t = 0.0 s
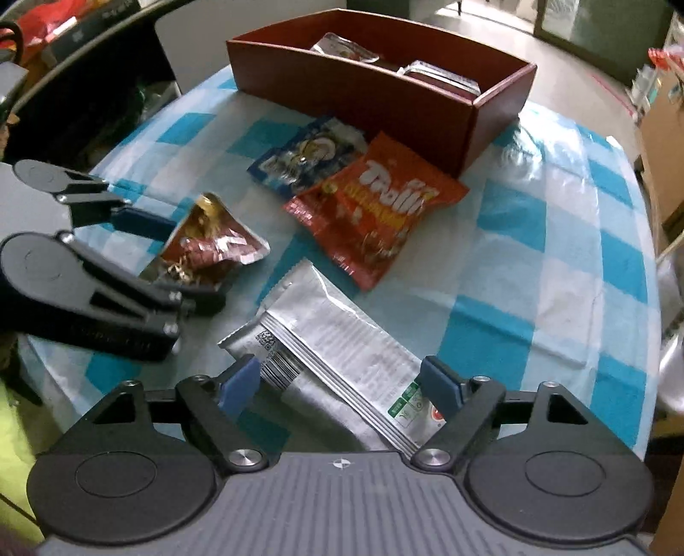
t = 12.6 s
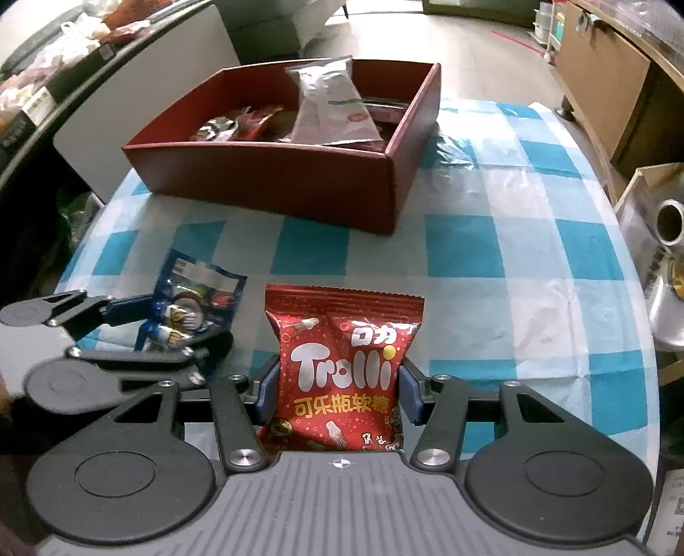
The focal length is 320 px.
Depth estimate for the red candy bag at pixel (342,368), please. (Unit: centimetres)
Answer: 11.9 cm or so.
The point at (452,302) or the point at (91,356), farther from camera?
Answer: the point at (452,302)
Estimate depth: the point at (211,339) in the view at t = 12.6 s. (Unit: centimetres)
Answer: About 17.1 cm.
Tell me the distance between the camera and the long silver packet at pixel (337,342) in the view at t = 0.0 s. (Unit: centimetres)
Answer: Its depth is about 12.3 cm.
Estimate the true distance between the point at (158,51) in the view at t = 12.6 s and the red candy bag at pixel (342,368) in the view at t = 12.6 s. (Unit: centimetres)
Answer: Best guess: 71.5 cm.
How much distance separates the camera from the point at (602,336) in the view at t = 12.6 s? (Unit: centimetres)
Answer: 16.0 cm or so.
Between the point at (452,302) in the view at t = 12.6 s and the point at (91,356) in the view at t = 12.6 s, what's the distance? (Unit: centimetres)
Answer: About 20.4 cm, straight-line.
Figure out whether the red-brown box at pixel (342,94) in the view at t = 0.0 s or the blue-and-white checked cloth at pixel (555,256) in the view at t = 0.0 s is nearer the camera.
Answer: The closer one is the blue-and-white checked cloth.
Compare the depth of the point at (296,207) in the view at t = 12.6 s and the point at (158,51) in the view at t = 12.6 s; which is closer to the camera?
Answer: The point at (296,207) in the view at t = 12.6 s is nearer the lens.
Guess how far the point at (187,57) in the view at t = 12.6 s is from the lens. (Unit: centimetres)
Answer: I'd estimate 51.8 cm.
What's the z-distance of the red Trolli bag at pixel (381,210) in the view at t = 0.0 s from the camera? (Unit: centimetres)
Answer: The camera is 18.8 cm from the red Trolli bag at pixel (381,210) in the view at t = 0.0 s.
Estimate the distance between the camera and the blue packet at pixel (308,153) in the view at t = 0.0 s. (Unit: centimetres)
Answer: It's roughly 21.4 cm from the lens.
